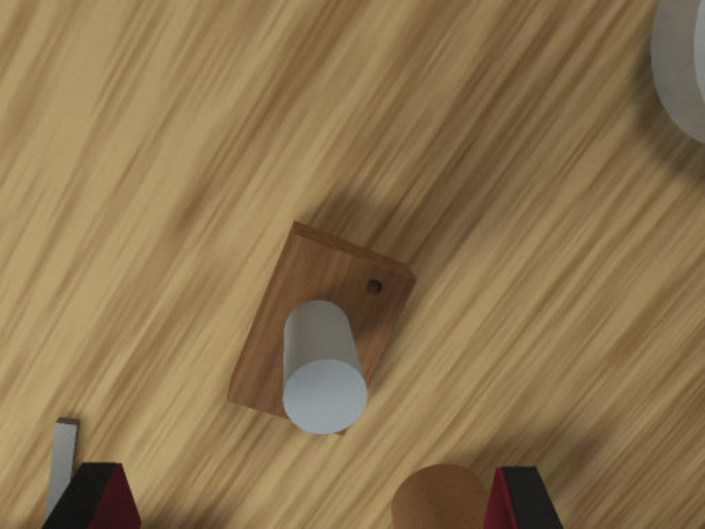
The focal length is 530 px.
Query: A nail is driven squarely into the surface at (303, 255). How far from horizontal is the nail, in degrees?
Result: 90 deg
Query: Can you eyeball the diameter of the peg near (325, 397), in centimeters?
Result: 2.6 centimeters
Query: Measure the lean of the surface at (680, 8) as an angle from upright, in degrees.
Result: 0 deg
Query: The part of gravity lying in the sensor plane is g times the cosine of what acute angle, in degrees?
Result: 72 deg
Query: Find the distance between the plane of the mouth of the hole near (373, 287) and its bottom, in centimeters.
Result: 0.4 centimeters
